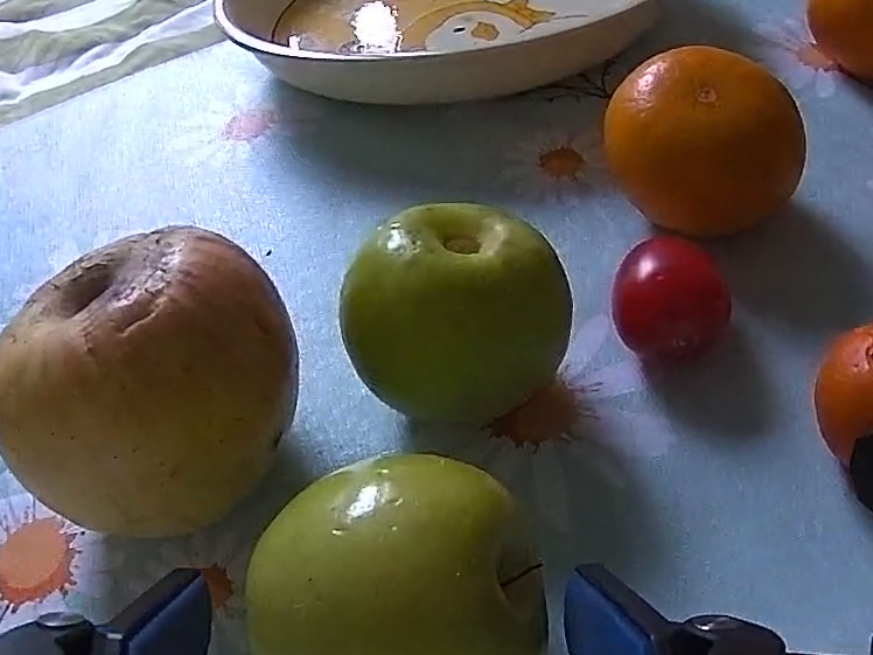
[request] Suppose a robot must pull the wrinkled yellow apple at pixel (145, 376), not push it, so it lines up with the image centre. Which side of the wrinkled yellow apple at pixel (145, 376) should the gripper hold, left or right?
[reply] Right.
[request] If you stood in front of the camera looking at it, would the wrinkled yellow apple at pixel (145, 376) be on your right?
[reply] Yes.
